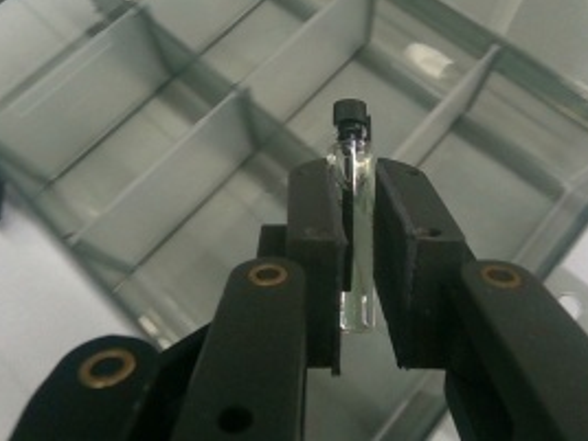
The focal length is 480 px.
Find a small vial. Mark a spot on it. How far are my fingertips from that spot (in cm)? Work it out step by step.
Where the fingertips would meet: pixel (346, 205), depth: about 11.2 cm
Small vial: pixel (349, 159), depth: about 9.6 cm
Ahead = object depth - fingertip depth = 9.6 - 11.2 = -1.6 cm
Right of the fingertips: about -0.1 cm
Down from the fingertips: about -1.0 cm
Total distance = sqrt(ahead^2 + right^2 + down^2) = sqrt((-1.6)^2 + (-0.1)^2 + (-1.0)^2) = 1.9 cm
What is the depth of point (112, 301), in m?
0.162
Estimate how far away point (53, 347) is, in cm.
15.8
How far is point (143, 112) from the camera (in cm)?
18.6
